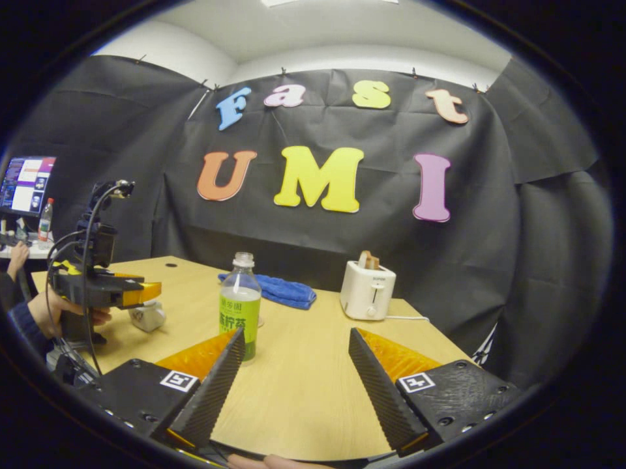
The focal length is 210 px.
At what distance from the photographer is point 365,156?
0.78 meters

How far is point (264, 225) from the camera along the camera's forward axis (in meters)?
0.88

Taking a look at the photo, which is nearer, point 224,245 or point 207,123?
point 224,245

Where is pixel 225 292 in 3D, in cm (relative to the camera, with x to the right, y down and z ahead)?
(-11.8, 9.0, 25.7)

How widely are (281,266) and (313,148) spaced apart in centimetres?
59.6

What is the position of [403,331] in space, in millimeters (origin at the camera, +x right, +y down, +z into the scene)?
(242, 285, 457)

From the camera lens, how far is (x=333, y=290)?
2.596 feet

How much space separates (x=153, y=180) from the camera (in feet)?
3.23

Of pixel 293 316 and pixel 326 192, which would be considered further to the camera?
pixel 326 192

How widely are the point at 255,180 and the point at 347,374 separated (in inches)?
35.89

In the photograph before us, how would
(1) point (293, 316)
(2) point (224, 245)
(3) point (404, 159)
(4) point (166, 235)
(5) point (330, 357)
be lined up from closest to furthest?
(5) point (330, 357)
(1) point (293, 316)
(3) point (404, 159)
(2) point (224, 245)
(4) point (166, 235)

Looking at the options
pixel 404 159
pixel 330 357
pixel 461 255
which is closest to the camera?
pixel 330 357

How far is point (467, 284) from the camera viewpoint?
60.2 cm

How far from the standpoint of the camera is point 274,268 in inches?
33.63

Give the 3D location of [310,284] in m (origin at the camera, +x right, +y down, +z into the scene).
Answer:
(-0.008, 0.227, 0.815)

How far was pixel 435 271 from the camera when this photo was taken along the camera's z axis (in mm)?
665

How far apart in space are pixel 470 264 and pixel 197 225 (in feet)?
4.15

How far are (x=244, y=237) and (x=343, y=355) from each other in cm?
71.4

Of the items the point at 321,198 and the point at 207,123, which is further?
the point at 207,123

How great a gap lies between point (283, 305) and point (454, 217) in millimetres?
695

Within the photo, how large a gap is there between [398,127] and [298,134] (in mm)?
466

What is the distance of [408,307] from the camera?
0.64 meters

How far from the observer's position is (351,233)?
0.77m
